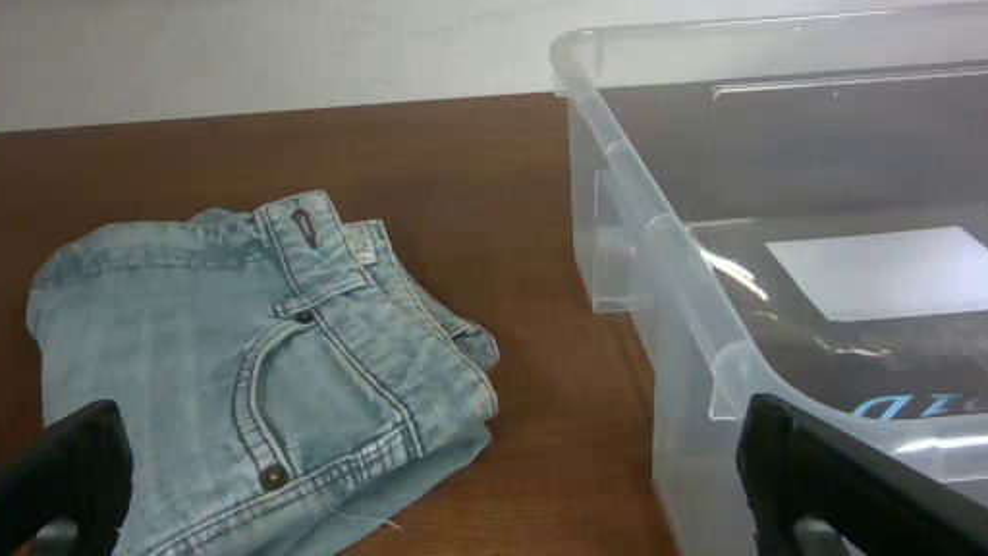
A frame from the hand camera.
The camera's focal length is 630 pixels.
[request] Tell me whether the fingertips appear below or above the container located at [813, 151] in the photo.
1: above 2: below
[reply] 2
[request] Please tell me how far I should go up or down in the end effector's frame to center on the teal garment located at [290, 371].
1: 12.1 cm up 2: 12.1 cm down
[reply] 2
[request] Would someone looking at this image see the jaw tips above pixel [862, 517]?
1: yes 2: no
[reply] 1
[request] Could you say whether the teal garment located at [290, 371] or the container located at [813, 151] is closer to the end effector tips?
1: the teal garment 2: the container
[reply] 1
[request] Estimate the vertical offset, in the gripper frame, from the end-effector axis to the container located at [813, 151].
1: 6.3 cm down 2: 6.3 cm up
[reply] 1
